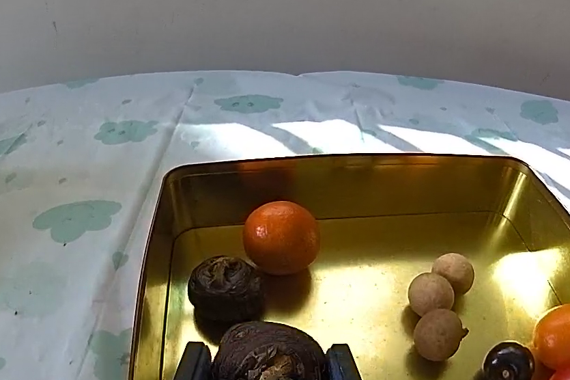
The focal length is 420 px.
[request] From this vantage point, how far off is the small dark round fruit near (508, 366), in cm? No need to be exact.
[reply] About 17 cm.
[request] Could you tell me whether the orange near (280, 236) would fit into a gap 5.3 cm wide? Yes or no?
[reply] Yes.
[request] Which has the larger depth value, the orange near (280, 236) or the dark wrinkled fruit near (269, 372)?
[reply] The orange.
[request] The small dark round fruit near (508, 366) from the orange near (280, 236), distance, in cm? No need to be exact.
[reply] About 13 cm.
